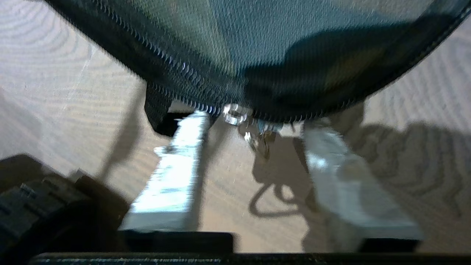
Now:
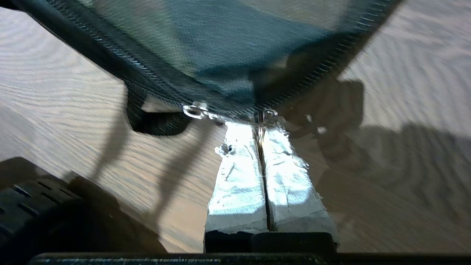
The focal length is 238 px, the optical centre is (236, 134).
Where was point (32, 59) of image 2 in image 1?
[40, 51]
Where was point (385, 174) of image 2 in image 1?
[414, 180]
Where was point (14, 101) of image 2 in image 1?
[20, 95]
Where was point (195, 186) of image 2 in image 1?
[210, 188]
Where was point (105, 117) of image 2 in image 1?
[115, 114]
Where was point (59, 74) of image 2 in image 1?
[67, 68]
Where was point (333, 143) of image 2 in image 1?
[359, 146]
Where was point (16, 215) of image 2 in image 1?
[23, 216]
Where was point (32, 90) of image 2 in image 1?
[39, 85]
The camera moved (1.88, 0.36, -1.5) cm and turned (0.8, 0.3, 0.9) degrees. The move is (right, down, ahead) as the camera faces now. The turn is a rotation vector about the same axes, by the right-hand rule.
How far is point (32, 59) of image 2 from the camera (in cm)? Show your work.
In image 1: (40, 51)
Lens distortion: small
With the camera's turn undone = (40, 51) rotated by (-0.8, -0.3, -0.9) degrees = (38, 57)
Parallax in x = 38 - 32 = 6 px, too small to triangulate
Depth by eye ~ 31.7 cm
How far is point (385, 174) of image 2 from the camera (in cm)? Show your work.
In image 1: (414, 180)
Lens distortion: small
With the camera's turn undone = (414, 180) rotated by (-0.8, -0.3, -0.9) degrees = (413, 180)
Parallax in x = 413 - 385 = 28 px
Pixels from centre = 413 - 236 = 177 px
Depth = (focal length * move right - pixels from centre * move ahead) / parallax = (238 * 1.88 - 177 * (-1.5)) / 28 = (447.44 - (-265.5)) / 28 = 712.94 / 28 = 25.5 cm
